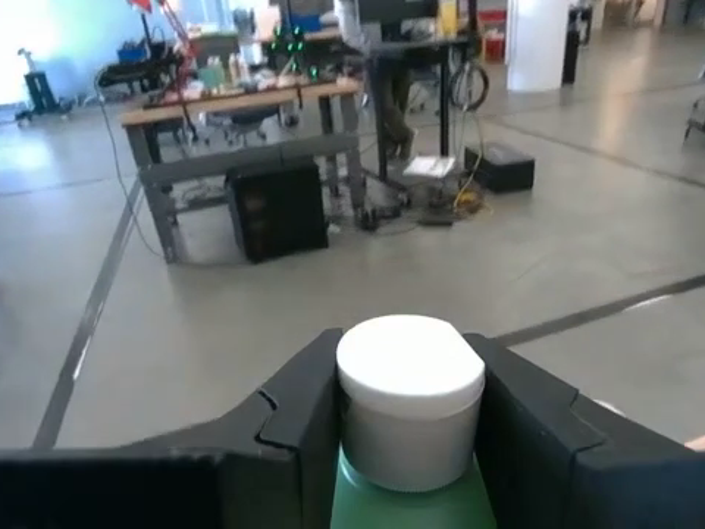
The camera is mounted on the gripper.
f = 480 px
> Give the depth of the white cap at x=409, y=385 relative to the camera. (Unit: meters)
0.08 m.
> Between the spot at pixel x=577, y=165 and the spot at pixel x=209, y=185, what's closest to the camera?
The spot at pixel x=209, y=185.
> What's the distance to the spot at pixel x=35, y=62 from the camera position, in meters?
5.41 m.
> what is distance of the spot at pixel x=366, y=213 to the camera
(Unit: meters)
2.85 m.
> Which sits closer to the camera, the spot at pixel x=416, y=428 or the spot at pixel x=478, y=309, in this frame?
The spot at pixel x=416, y=428.
> Range to the spot at pixel x=654, y=304, in meters?
1.90 m.
> Estimate the distance that separates the spot at pixel x=577, y=165 and the spot at pixel x=478, y=309. (Unit: meters)
1.96 m.
